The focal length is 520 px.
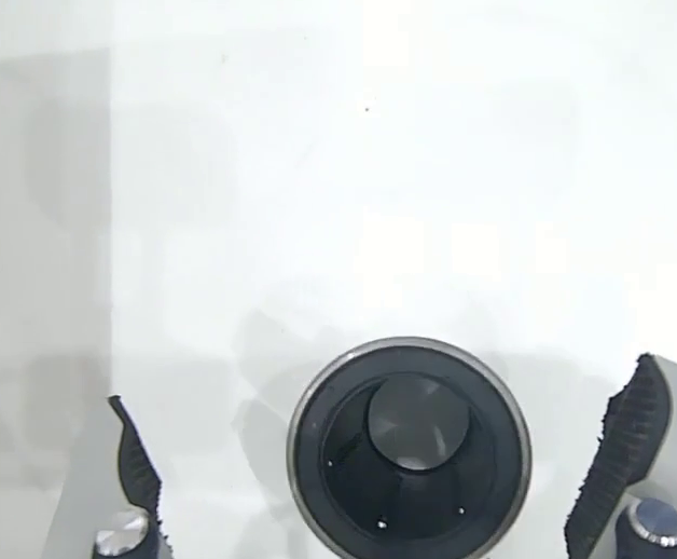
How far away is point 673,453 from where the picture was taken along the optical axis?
7.4 cm

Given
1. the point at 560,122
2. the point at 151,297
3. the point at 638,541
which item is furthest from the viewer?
the point at 151,297

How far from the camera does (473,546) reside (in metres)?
0.09

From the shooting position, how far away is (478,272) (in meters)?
0.17

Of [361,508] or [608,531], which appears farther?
[361,508]

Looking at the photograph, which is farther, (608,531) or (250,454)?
(250,454)

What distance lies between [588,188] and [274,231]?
104 mm

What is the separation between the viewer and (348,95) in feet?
0.60

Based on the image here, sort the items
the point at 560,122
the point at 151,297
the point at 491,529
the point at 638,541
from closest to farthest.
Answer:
the point at 638,541, the point at 491,529, the point at 560,122, the point at 151,297

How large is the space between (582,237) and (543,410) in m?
0.06

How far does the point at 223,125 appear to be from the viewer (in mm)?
193

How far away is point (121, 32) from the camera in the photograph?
8.13 inches

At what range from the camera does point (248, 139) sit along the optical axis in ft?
0.62

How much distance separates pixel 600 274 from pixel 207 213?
13.4 cm

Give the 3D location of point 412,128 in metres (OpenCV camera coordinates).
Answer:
(0.023, -0.049, 0.178)

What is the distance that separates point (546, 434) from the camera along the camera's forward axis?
15.4 centimetres

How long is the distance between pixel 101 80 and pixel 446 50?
0.406 ft

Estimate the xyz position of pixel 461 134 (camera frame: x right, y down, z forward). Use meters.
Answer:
(0.039, -0.047, 0.174)

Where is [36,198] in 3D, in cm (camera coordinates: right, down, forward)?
(-11.2, -2.9, 20.6)

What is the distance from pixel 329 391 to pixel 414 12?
0.14 metres

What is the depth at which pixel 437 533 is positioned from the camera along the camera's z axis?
0.10 m
